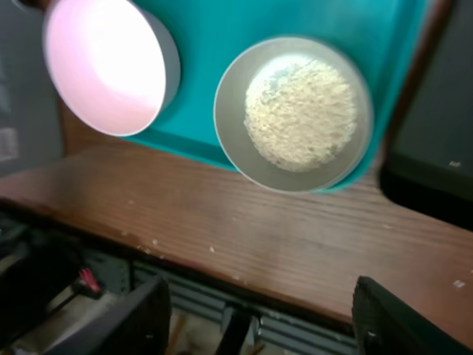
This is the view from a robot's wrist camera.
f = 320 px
lens-to-teal serving tray seen at [371, 28] distance - 24.1 centimeters
the teal serving tray seen at [371, 28] lateral position vs fingertips - right by 8.3 centimeters
in-hand camera vertical offset from the gripper axis to the teal serving tray seen at [371, 28] - up by 7.3 centimeters
